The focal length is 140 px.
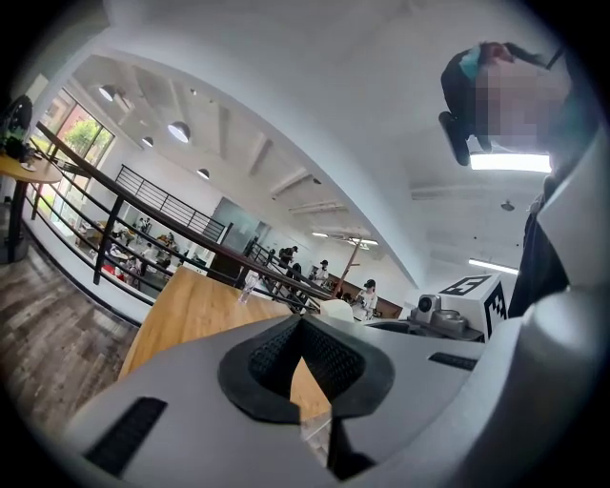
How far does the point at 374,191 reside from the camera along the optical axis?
1806 mm

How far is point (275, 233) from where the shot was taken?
692.1 cm

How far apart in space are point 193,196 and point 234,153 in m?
2.485

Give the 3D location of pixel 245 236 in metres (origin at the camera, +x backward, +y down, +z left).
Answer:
(-6.500, -0.378, 2.655)

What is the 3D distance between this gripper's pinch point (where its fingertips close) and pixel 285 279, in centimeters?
129.8

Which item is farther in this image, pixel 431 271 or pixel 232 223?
pixel 232 223

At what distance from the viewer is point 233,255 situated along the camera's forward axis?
3.708 ft

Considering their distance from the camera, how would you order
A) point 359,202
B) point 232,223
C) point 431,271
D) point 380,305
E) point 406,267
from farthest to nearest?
point 232,223 → point 380,305 → point 431,271 → point 406,267 → point 359,202

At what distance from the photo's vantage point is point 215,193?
545.2 cm

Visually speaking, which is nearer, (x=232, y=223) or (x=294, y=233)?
(x=232, y=223)

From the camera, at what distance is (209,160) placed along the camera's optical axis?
4.811m

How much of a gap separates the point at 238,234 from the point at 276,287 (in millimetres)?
4222

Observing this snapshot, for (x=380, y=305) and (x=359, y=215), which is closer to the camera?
(x=359, y=215)

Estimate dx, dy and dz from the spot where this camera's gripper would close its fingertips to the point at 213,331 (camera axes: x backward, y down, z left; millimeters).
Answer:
(-379, 305, 376)

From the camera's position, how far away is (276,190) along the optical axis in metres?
5.577

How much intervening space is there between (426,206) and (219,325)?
3553 mm

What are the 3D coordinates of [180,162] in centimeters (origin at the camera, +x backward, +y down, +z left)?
(-429.5, -331.7, 487.2)

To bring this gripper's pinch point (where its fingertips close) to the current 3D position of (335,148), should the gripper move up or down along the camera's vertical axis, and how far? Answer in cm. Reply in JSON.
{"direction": "up", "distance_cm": 114.1}

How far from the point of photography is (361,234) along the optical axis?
4.754 m

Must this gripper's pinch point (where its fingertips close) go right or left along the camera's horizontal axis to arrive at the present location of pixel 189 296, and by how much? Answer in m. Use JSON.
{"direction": "left", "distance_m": 0.574}

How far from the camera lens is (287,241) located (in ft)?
23.429

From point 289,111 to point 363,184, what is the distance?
3.908 ft

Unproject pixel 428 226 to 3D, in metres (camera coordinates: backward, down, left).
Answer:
(-2.717, -0.433, -2.944)

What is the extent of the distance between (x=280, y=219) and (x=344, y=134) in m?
5.455

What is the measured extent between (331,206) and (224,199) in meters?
4.673

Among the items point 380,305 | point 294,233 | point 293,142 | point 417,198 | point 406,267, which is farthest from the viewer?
point 294,233

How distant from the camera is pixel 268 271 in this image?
4.207 ft
